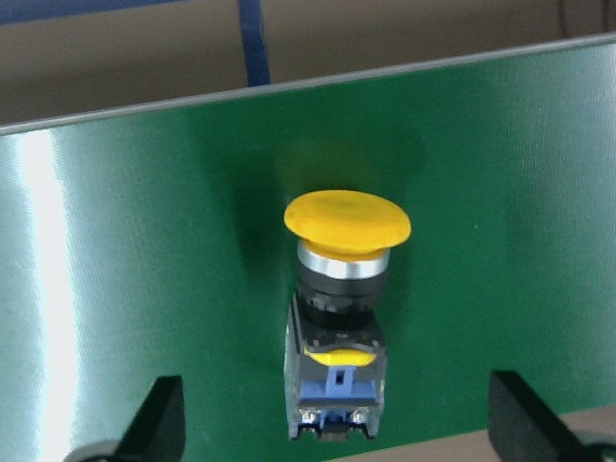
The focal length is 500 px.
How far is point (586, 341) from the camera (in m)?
0.20
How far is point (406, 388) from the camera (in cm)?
19.8
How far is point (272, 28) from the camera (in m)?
0.22
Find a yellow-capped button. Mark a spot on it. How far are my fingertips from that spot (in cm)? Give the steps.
Where the fingertips would meet: at (332, 383), depth ~ 16.0 cm
Yellow-capped button: at (347, 225), depth ~ 15.7 cm
Ahead = object depth - fingertip depth = 15.7 - 16.0 = -0.3 cm
Right of the fingertips ~ 0.5 cm
Down from the fingertips ~ -5.1 cm
Total distance = sqrt(ahead**2 + right**2 + down**2) = sqrt((-0.3)**2 + 0.5**2 + (-5.1)**2) = 5.1 cm
